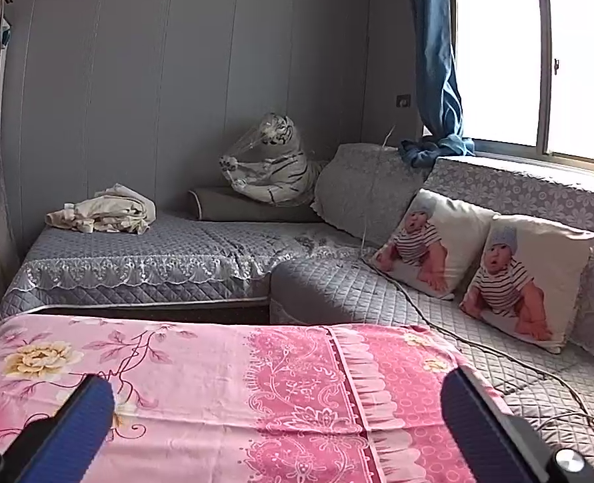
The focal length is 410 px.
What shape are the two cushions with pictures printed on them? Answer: They are roughly square.
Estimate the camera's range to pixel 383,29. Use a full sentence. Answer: Pixel 383,29 has a depth from the camera of 8.2 ft.
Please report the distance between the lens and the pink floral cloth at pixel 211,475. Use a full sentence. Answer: The range from the camera to the pink floral cloth at pixel 211,475 is 1.1 ft.
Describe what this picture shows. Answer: A room with a pink floral cloth in the foreground, grey quilted sofa seating along the walls, two pillows printed with a baby, and a bright window at the upper right.
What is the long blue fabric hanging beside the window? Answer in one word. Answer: Curtain
